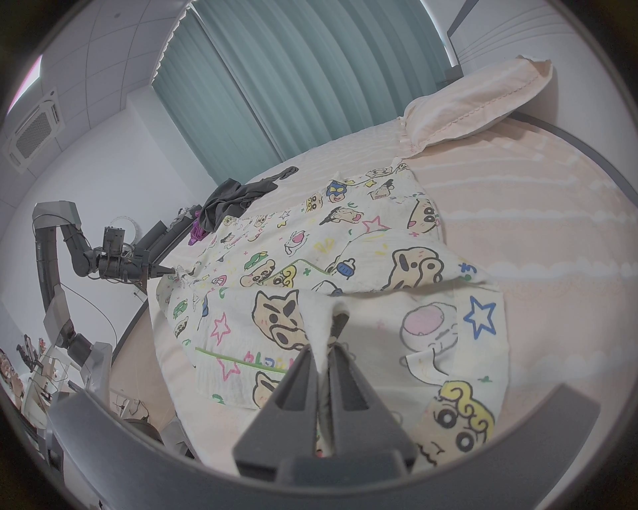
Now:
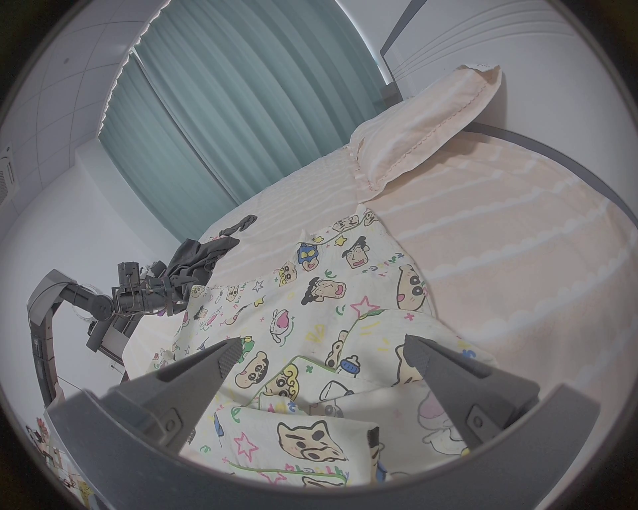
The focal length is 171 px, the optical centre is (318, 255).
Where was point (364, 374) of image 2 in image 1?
[357, 276]
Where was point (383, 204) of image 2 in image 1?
[420, 162]
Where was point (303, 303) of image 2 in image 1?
[321, 224]
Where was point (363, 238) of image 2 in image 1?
[391, 180]
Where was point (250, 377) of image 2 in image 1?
[254, 278]
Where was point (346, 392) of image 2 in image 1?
[334, 290]
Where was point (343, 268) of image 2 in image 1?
[365, 201]
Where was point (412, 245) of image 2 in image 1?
[437, 192]
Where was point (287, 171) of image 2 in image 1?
[337, 135]
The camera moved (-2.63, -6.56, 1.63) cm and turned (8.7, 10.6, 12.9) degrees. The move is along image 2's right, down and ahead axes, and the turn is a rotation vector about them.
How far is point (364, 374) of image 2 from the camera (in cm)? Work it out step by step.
In image 1: (357, 276)
Lens distortion: too large to triangulate
Estimated depth ≈ 12.2 cm
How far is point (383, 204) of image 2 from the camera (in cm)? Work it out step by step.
In image 1: (420, 162)
Lens distortion: too large to triangulate
Estimated depth ≈ 30.9 cm
